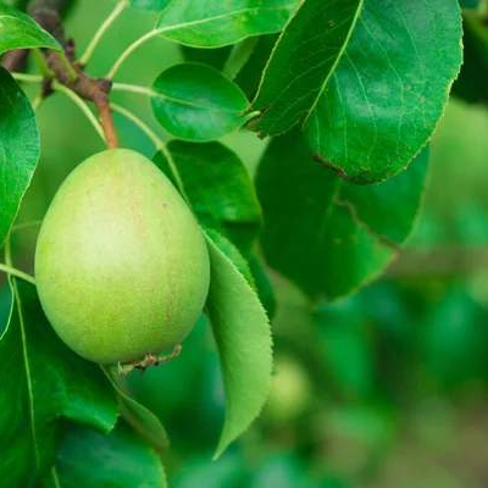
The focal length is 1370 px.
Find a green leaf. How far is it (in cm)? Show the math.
Location: (238, 345)
Opposite edges: (206, 236), (245, 428)
Span in the image = √((245 − 206)² + (428 − 236)²) = 196 px
Real span ≈ 5.6 cm
Depth = focal length × real span ÷ span in the image = 1370 × 5.6 ÷ 196 = 39.1 cm
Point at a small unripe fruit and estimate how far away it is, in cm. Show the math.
Location: (121, 261)
Opposite edges: (111, 149), (128, 361)
Span in the image = √((128 − 111)² + (361 − 149)²) = 213 px
Real span ≈ 5.7 cm
Depth = focal length × real span ÷ span in the image = 1370 × 5.7 ÷ 213 = 36.7 cm
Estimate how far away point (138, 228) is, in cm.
36.3
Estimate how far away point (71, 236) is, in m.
0.37
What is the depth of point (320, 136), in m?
0.38
